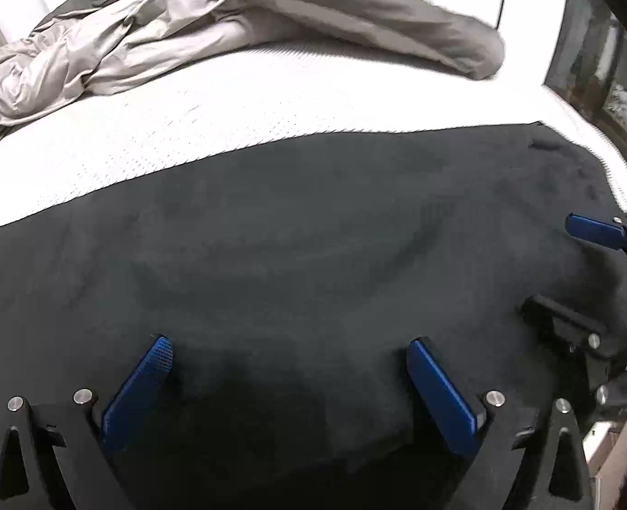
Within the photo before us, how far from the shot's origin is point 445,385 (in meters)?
0.08

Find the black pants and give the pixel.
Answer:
(287,261)

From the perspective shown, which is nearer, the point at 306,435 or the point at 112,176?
the point at 306,435

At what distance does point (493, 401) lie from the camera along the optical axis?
6.8 centimetres

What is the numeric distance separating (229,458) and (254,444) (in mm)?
13

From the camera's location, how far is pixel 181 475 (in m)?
0.09

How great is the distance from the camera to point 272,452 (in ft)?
0.32

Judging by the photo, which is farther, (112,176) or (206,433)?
(112,176)

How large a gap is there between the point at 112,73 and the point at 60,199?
1.077 feet

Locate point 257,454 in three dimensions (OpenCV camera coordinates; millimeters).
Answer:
(-22, 85, 97)

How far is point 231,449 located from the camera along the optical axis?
0.320 feet

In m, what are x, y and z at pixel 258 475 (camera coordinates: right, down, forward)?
(-0.021, 0.093, 0.091)

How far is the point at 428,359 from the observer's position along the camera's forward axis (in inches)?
3.82

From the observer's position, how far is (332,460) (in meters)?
0.10

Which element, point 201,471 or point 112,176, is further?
point 112,176

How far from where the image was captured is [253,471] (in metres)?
0.09

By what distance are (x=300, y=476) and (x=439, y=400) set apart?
0.215 ft

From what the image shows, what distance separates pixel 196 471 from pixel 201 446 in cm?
1.3
